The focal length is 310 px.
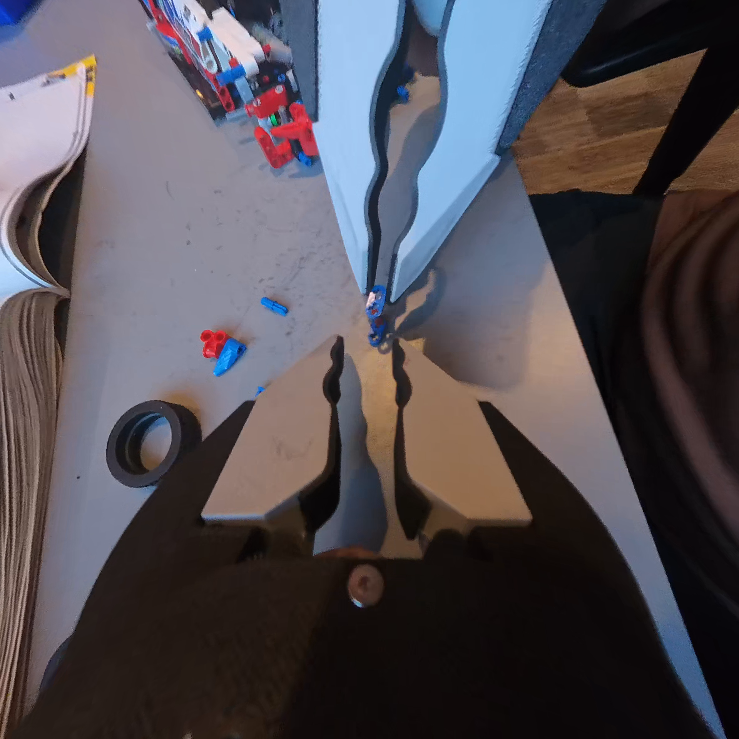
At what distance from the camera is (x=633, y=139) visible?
3.144 ft

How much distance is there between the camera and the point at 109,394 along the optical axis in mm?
182

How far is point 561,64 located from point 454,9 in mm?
33

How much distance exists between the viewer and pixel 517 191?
0.583 ft

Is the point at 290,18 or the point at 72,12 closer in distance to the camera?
the point at 290,18

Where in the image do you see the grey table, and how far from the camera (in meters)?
(168, 224), 0.214 meters

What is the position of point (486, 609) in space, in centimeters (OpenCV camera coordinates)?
(1.8, 3.7, 4.7)

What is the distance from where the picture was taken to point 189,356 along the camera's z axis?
7.11 inches

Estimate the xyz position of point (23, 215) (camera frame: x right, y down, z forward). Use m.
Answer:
(-0.227, -0.101, 0.203)

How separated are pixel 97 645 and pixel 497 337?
0.162 meters

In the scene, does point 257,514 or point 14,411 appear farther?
point 14,411

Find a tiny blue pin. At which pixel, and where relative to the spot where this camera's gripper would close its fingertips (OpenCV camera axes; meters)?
[274,306], offset (-0.053, -0.020, 0.023)

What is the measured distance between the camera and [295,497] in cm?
6.7

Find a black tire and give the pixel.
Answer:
[152, 443]

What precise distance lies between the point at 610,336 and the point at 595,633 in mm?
246

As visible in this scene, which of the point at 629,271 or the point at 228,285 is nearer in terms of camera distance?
the point at 228,285

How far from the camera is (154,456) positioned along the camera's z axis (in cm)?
16.6

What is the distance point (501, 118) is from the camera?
9.4cm

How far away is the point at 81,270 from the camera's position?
21.4cm

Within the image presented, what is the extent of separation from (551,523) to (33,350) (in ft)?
0.859
